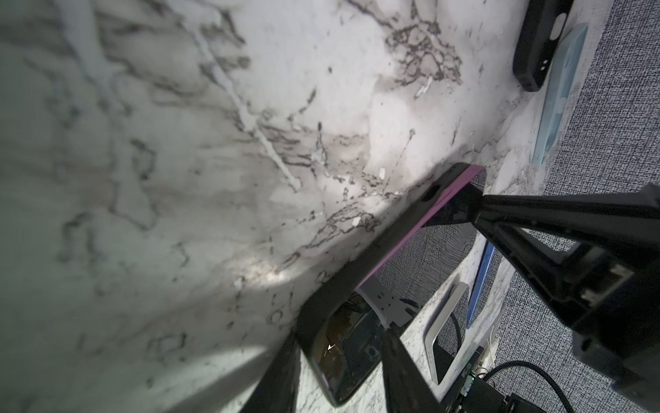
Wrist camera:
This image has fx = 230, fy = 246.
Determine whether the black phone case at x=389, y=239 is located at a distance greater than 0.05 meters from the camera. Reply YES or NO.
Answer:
YES
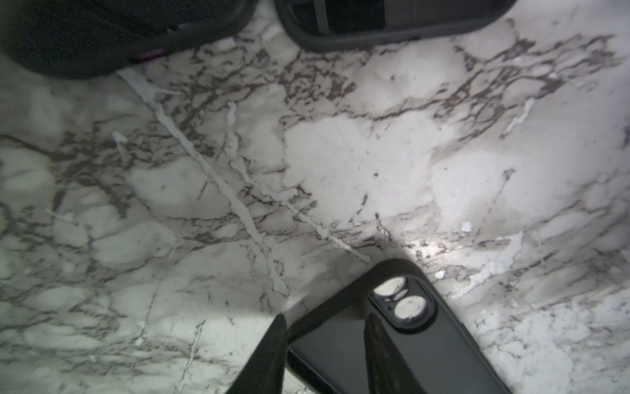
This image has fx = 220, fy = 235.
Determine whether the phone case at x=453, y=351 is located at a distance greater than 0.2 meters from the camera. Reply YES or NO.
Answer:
NO
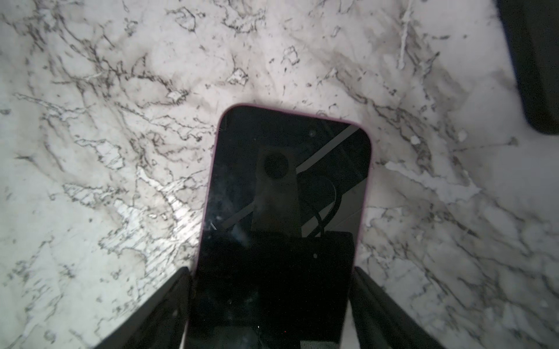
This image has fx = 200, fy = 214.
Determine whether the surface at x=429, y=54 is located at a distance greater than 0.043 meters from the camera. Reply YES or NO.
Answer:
YES
